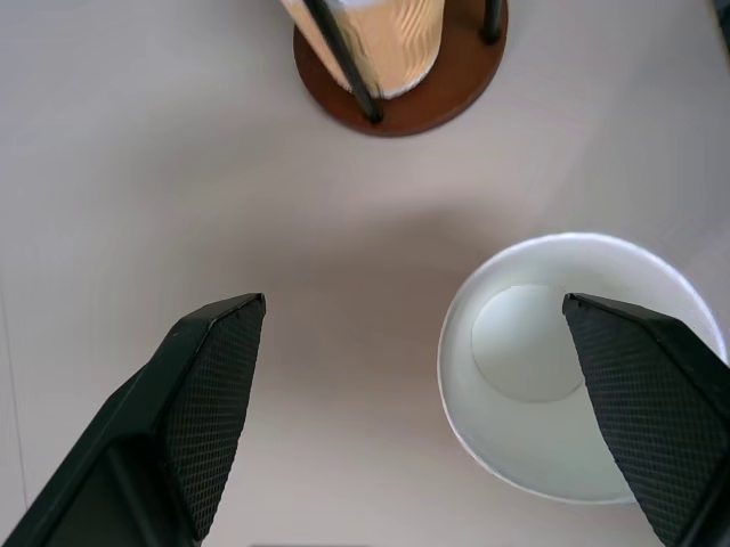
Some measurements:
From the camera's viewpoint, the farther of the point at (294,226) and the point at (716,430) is the point at (294,226).
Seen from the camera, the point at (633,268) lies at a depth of 12.3cm.
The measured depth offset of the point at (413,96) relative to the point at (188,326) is 13.6cm.
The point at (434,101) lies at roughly 20.9cm from the camera.
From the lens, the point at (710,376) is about 6.4cm away.
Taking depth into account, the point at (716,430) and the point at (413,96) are 18.7cm apart.
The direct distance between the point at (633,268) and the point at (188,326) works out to 11.5cm.
